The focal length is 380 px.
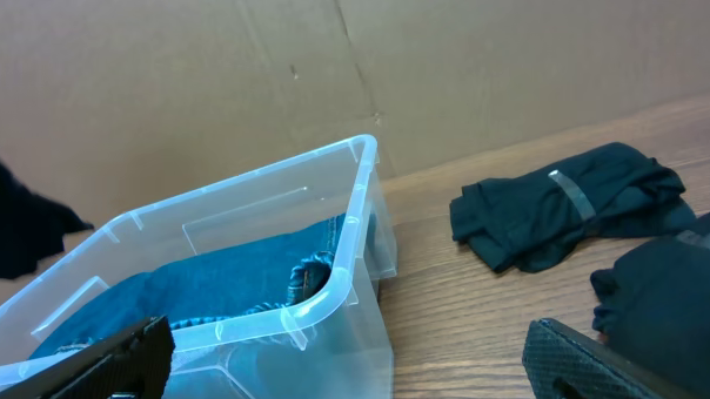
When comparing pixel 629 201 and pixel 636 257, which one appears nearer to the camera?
pixel 636 257

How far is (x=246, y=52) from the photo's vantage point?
59.0cm

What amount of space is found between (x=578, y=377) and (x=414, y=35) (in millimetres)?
543

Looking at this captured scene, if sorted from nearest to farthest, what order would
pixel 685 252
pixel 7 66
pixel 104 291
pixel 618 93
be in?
pixel 685 252
pixel 104 291
pixel 618 93
pixel 7 66

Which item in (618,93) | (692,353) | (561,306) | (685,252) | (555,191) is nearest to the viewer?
(692,353)

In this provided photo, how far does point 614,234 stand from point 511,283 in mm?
103

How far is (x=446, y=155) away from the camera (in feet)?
2.033

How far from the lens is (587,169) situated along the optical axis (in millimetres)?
376

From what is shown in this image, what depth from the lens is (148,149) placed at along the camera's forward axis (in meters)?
0.701

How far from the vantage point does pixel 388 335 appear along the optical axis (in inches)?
13.57

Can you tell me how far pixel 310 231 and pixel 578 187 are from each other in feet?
0.930

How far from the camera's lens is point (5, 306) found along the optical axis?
37.3cm

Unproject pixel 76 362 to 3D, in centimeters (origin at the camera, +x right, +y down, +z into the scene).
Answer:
(-5.0, 2.9, 6.7)

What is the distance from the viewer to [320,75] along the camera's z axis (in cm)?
59.1

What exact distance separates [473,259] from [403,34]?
340mm

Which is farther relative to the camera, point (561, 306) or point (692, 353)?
point (561, 306)

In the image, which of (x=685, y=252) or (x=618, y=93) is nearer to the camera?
(x=685, y=252)

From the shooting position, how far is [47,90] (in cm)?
67.3

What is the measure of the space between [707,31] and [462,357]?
0.533 meters

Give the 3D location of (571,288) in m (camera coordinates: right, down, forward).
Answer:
(0.180, 0.074, 0.317)

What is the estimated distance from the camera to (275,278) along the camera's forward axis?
14.92 inches

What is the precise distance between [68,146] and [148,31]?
309mm

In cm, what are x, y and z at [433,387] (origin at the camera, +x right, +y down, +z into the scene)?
(5.8, 14.0, 28.4)
